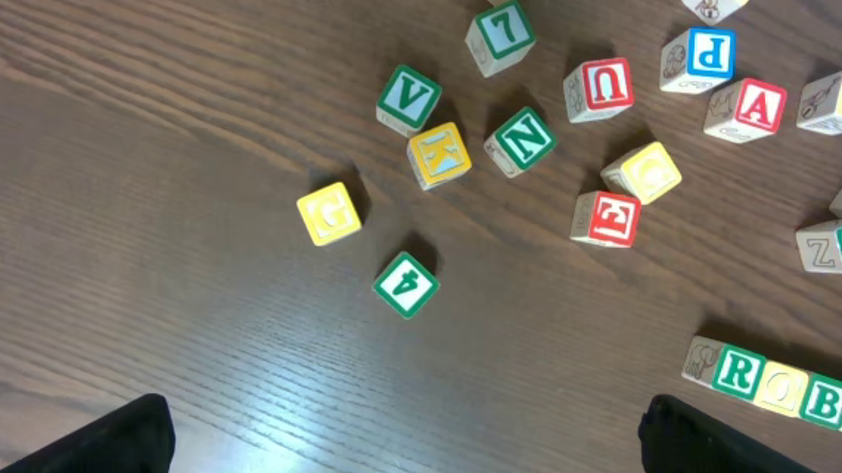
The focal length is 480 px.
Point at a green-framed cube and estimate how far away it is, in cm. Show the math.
Location: (404, 285)
Edges: (387, 268), (425, 302)
Size in the image = √((425 − 387)² + (302 − 268)²) = 51 px
Actual size ≈ 3.1 cm
Depth = focal length × actual size / size in the image = 480 × 3.1 / 51 = 29.2 cm
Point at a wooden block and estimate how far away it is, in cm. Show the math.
Location: (745, 111)
Edges: (738, 142), (753, 80)
Size in the image = √((753 − 738)² + (142 − 80)²) = 64 px
Actual size ≈ 3.9 cm
Depth = focal length × actual size / size in the image = 480 × 3.9 / 64 = 29.2 cm
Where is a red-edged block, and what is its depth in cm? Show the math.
Location: (608, 211)
Edges: (576, 213), (637, 225)
Size in the image = √((637 − 576)² + (225 − 213)²) = 62 px
Actual size ≈ 3.7 cm
Depth = focal length × actual size / size in the image = 480 × 3.7 / 62 = 28.6 cm
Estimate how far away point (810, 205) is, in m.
0.33
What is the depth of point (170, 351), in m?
0.31
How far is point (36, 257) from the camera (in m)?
0.31
